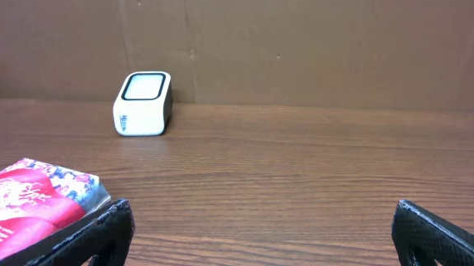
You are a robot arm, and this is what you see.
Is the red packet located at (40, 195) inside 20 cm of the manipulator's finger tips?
No.
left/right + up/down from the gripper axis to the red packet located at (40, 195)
Left by 22.7 cm, then down by 11.6 cm.
